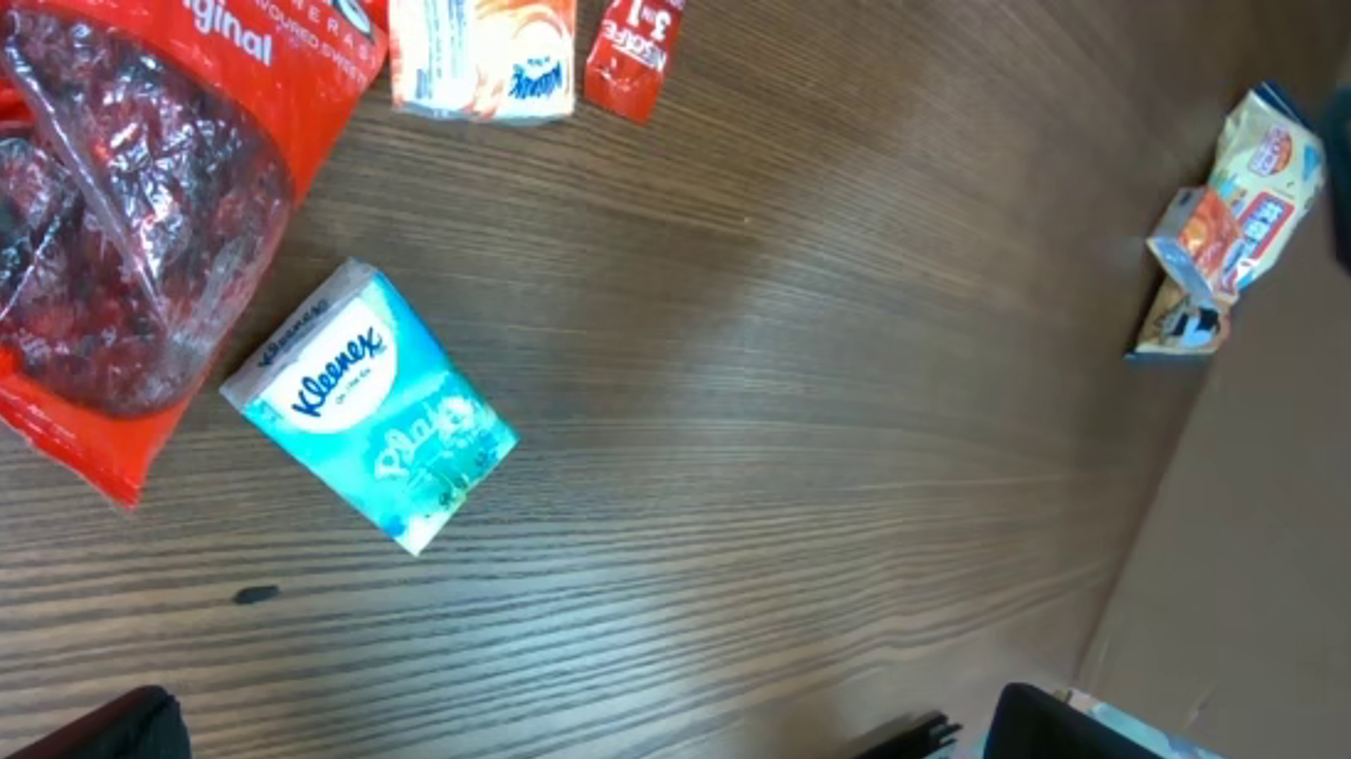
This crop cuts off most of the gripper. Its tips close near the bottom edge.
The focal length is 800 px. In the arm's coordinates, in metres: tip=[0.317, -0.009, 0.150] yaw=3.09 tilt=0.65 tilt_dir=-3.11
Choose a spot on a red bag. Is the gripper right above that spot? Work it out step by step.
Red bag: pixel (62, 149)
Where the gripper would land: (237, 394)
Error right in the image ≈ -0.029 m
Error up in the image ≈ 0.061 m
Image right, in the arm's axes = (cos(yaw), sin(yaw)) = (cos(3.09), sin(3.09)) = (-0.999, 0.052)
Image up, in the arm's axes = (-sin(yaw), cos(yaw)) = (-0.052, -0.999)
Move = error right * image right + error up * image up = -0.029 * (-0.999, 0.052) + 0.061 * (-0.052, -0.999) = (0.026, -0.062) m
New position = tip + move = (0.317, -0.009) + (0.026, -0.062) = (0.343, -0.071) m
Distance to move = sqrt(0.026^2 + (-0.062)^2) = 0.067 m
Lined up (within 0.02 m)? 0.067 >= 0.02, so no
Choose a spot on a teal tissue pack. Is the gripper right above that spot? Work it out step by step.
Teal tissue pack: pixel (353, 393)
Where the gripper would land: (237, 394)
Error right in the image ≈ 0.026 m
Error up in the image ≈ -0.003 m
Image right, in the arm's axes = (cos(yaw), sin(yaw)) = (cos(3.09), sin(3.09)) = (-0.999, 0.052)
Image up, in the arm's axes = (-sin(yaw), cos(yaw)) = (-0.052, -0.999)
Move = error right * image right + error up * image up = 0.026 * (-0.999, 0.052) + (-0.003) * (-0.052, -0.999) = (-0.026, 0.004) m
New position = tip + move = (0.317, -0.009) + (-0.026, 0.004) = (0.291, -0.005) m
Distance to move = sqrt((-0.026)^2 + 0.004^2) = 0.026 m
Lined up (within 0.02 m)? 0.026 >= 0.02, so no
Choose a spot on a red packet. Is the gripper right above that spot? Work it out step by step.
Red packet: pixel (627, 62)
Where the gripper would land: (237, 394)
Error right in the image ≈ 0.139 m
Error up in the image ≈ 0.081 m
Image right, in the arm's axes = (cos(yaw), sin(yaw)) = (cos(3.09), sin(3.09)) = (-0.999, 0.052)
Image up, in the arm's axes = (-sin(yaw), cos(yaw)) = (-0.052, -0.999)
Move = error right * image right + error up * image up = 0.139 * (-0.999, 0.052) + 0.081 * (-0.052, -0.999) = (-0.143, -0.074) m
New position = tip + move = (0.317, -0.009) + (-0.143, -0.074) = (0.174, -0.083) m
Distance to move = sqrt((-0.143)^2 + (-0.074)^2) = 0.161 m
Lined up (within 0.02 m)? 0.161 >= 0.02, so no
